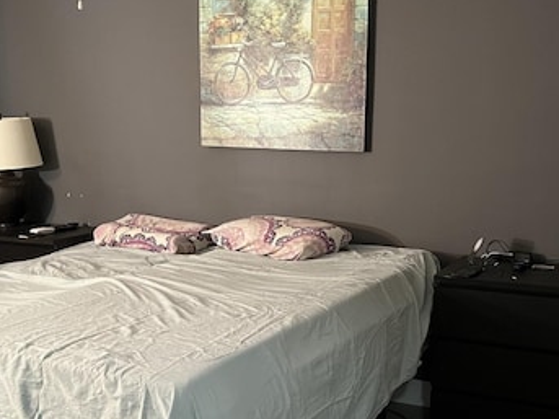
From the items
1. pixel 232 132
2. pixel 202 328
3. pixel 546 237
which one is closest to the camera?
pixel 202 328

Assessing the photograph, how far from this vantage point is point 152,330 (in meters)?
2.29

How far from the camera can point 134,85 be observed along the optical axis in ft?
13.6

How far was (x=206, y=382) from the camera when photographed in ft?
6.21

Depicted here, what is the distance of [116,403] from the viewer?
188cm

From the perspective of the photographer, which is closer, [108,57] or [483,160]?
[483,160]

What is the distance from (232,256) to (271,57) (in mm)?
1010

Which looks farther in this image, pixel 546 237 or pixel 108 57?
pixel 108 57

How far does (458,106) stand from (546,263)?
0.79 m

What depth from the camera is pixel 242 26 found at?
3.79 metres

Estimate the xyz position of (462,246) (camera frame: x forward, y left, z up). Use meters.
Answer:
(3.42, -0.84, -0.17)

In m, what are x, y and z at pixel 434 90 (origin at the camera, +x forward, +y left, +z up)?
(3.43, -0.70, 0.53)

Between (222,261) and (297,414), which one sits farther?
(222,261)

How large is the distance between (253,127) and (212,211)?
0.51m

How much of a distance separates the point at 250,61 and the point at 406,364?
170 centimetres

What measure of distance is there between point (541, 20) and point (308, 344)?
1793 millimetres

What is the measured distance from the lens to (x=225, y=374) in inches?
77.1

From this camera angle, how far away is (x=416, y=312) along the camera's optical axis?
3.07m

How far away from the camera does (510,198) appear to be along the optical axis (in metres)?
3.30

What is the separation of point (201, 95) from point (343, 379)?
1.98 metres

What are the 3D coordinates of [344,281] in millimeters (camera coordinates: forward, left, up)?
(2864, -250, -276)

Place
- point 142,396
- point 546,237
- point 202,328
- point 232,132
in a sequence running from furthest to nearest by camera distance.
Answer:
point 232,132
point 546,237
point 202,328
point 142,396

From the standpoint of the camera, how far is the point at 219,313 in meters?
2.46
